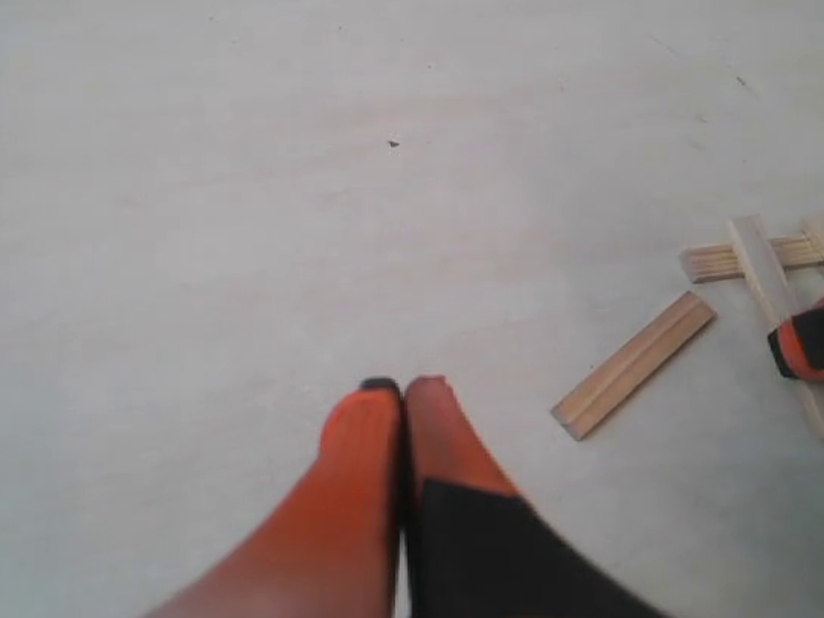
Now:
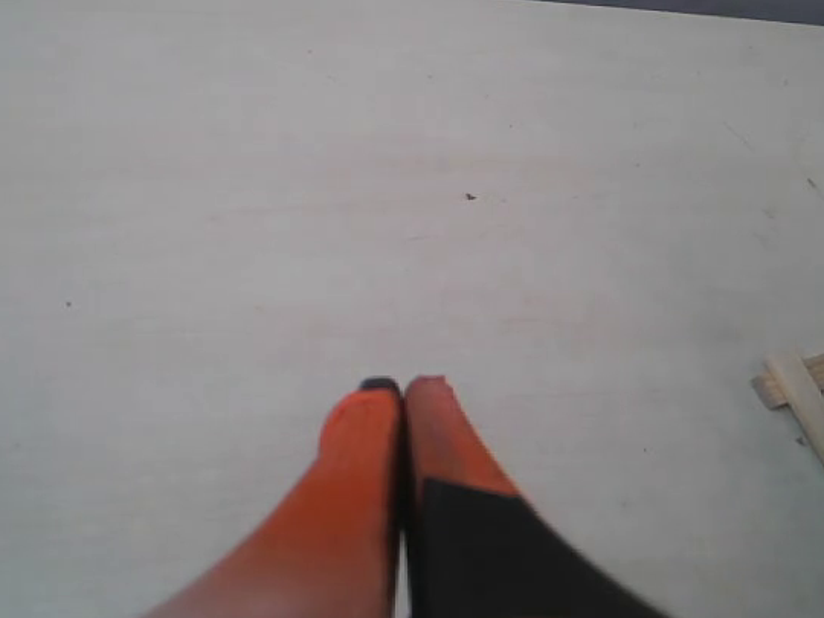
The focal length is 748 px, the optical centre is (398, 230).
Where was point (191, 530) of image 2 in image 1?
[132, 513]
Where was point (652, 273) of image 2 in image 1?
[585, 194]
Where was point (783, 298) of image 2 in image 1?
[720, 199]
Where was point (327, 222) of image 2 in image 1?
[246, 188]
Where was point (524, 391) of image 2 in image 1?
[463, 328]
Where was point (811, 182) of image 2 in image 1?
[740, 81]
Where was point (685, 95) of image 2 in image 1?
[606, 11]
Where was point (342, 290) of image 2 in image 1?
[268, 255]
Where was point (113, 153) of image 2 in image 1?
[14, 149]
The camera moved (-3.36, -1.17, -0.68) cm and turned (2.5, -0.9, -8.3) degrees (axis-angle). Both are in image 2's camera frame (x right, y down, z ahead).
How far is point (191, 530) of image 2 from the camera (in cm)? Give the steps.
In image 1: (132, 513)
Lens distortion: small
With the camera's turn undone = (132, 513) rotated by (-2.5, 0.9, 8.3) degrees = (100, 508)
Disparity in x = 100 - 191 = -91 px
Pixels from centre = 100 - 398 = -298 px
Depth = (focal length * move right - pixels from centre * move ahead) / disparity = (748 * (-3.36) - (-298) * (-0.68)) / (-91) = (-2513.28 - 202.64) / (-91) = -2715.92 / (-91) = 29.8 cm
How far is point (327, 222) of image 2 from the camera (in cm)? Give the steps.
In image 1: (246, 188)
Lens distortion: small
With the camera's turn undone = (246, 188) rotated by (-2.5, 0.9, 8.3) degrees = (264, 200)
Disparity in x = 264 - 327 = -63 px
Pixels from centre = 264 - 398 = -134 px
Depth = (focal length * move right - pixels from centre * move ahead) / disparity = (748 * (-3.36) - (-134) * (-0.68)) / (-63) = (-2513.28 - 91.12) / (-63) = -2604.4 / (-63) = 41.3 cm
